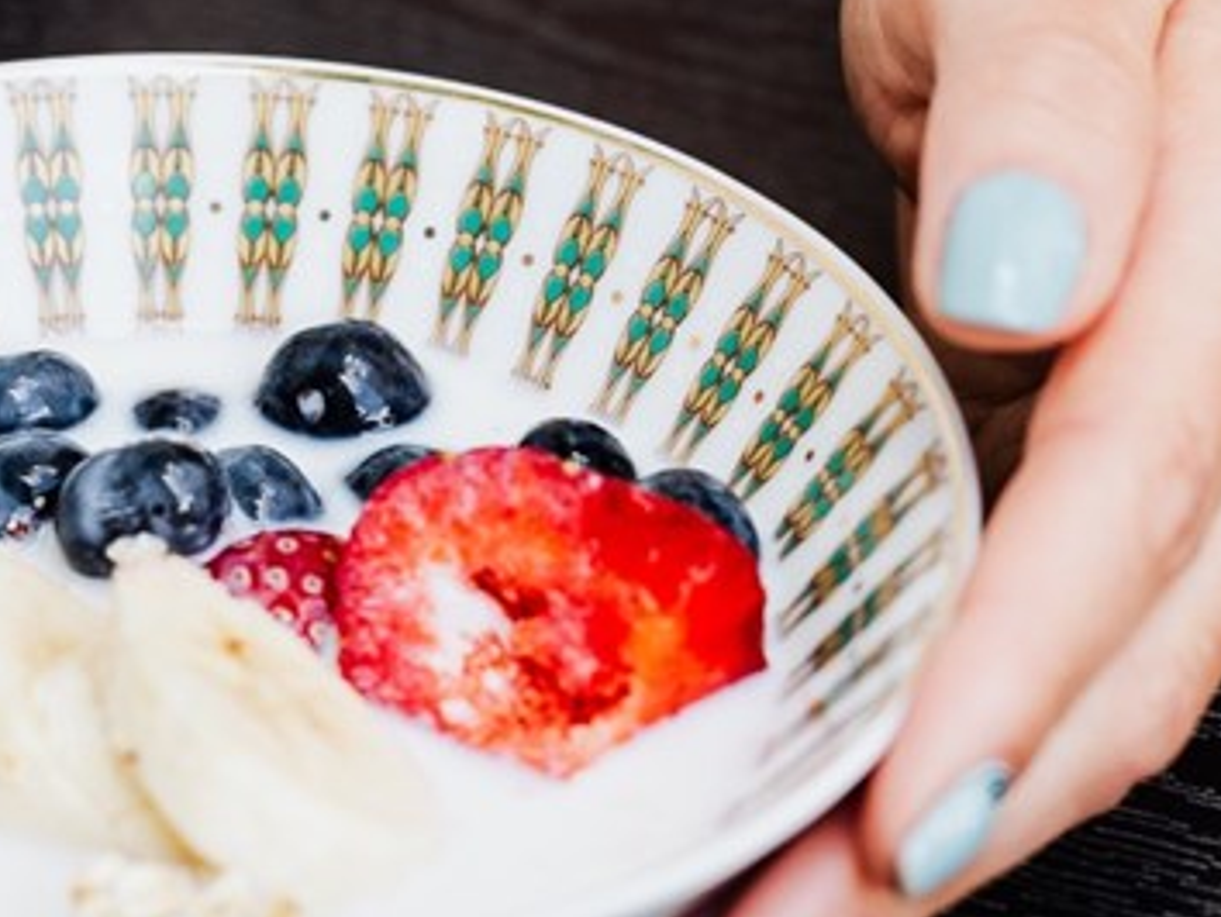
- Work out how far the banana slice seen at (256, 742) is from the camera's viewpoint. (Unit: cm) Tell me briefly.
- About 36.8 centimeters from the camera.
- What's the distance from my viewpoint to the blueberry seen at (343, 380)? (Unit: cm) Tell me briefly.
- Approximately 43.6 centimeters.
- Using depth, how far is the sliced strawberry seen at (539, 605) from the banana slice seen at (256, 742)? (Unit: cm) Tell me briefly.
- Around 4.2 centimeters, point to point.
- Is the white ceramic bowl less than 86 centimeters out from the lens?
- yes
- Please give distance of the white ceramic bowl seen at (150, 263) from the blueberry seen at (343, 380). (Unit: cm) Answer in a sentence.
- The distance is about 4.1 centimeters.
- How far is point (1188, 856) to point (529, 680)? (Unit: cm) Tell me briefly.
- ~7.0 centimeters
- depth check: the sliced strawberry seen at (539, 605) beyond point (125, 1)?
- no
